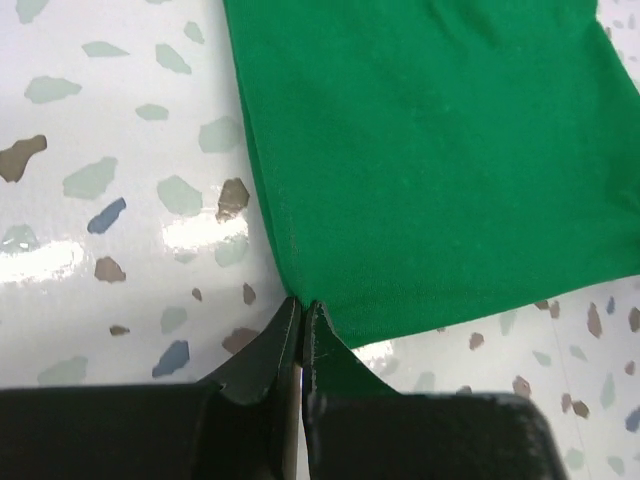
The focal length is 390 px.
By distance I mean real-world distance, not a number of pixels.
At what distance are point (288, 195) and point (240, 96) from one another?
0.048m

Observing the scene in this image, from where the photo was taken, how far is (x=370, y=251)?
6.58 inches

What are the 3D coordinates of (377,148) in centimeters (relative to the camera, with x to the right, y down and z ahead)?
(2.3, -4.3, 17.6)

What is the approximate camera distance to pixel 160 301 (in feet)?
0.475

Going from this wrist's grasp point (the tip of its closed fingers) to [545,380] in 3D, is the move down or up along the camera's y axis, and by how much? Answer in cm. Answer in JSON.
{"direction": "down", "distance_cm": 5.1}

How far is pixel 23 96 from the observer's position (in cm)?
13.6

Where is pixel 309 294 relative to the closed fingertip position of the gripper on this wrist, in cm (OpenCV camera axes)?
(0.1, -0.4, 0.8)

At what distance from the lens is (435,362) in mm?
186

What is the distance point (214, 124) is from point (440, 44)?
124 millimetres

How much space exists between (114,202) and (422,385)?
153 millimetres

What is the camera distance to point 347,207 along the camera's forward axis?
0.168 meters

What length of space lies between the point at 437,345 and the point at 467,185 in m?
0.079

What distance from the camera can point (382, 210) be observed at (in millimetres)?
173

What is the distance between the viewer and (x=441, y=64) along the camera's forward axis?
19.6 cm

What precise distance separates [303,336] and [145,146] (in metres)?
0.097

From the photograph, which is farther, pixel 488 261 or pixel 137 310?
pixel 488 261

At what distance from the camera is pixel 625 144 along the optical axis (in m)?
0.222

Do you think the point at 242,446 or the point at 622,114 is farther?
the point at 622,114

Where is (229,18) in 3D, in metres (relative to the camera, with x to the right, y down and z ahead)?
(-0.041, -0.096, 0.165)

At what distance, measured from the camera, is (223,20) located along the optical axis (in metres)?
0.167

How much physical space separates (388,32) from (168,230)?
0.453 feet

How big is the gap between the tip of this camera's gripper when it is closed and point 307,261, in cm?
2.0

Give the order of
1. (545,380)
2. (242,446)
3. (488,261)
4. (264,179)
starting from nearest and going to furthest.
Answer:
1. (242,446)
2. (264,179)
3. (488,261)
4. (545,380)

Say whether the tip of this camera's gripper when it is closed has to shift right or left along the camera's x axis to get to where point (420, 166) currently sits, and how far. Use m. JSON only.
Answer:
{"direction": "right", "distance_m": 0.052}

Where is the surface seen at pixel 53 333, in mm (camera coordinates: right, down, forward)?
(-93, 31, 131)

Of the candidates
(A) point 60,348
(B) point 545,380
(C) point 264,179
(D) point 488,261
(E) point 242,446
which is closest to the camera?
(E) point 242,446

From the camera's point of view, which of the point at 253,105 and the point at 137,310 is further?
the point at 253,105
